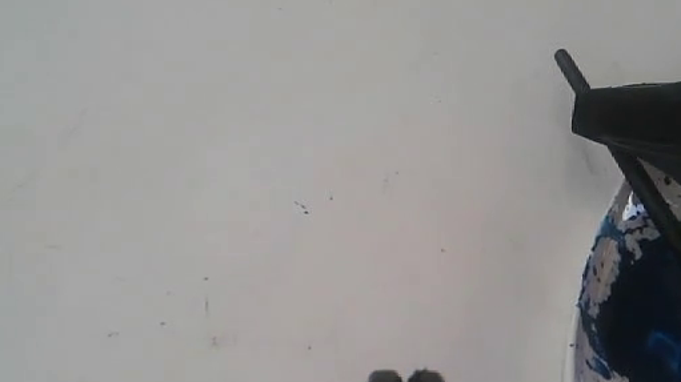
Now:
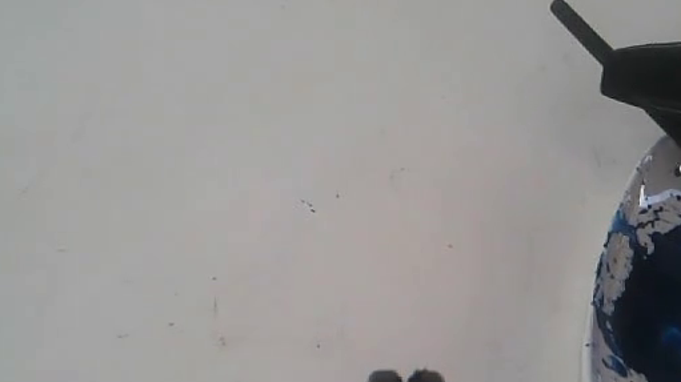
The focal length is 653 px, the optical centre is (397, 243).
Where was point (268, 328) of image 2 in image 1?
[258, 326]
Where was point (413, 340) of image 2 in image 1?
[401, 340]
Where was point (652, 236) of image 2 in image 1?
[640, 242]
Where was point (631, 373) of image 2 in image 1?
[614, 375]
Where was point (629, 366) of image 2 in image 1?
[613, 369]
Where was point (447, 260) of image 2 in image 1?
[436, 263]
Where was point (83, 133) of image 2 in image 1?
[81, 132]
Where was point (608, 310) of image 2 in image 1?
[593, 313]
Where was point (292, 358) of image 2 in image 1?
[281, 357]
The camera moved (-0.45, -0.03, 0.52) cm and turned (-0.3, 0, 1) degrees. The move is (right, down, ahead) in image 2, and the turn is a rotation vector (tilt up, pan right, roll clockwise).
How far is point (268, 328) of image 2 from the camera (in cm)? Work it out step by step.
Same point in image 1: (258, 326)
Lens distortion: small
Without the rotation = (258, 326) rotated by (0.3, 0, -1) degrees = (260, 325)
Shift in x = 260 - 268 = -8 px, too small to triangulate
Depth by eye: about 26.3 cm
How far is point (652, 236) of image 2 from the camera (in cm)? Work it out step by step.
Same point in image 1: (640, 242)
Lens distortion: small
Without the rotation = (640, 242) rotated by (0.3, 0, -1) degrees = (640, 234)
Shift in x = 640 - 652 = -12 px
Pixels from centre = 640 - 397 = 243 px
Depth = (focal length * move right - pixels from centre * move ahead) / shift = (653 * (-0.45) - 243 * 0.52) / (-12) = (-293.85 - 126.36) / (-12) = -420.21 / (-12) = 35.0 cm
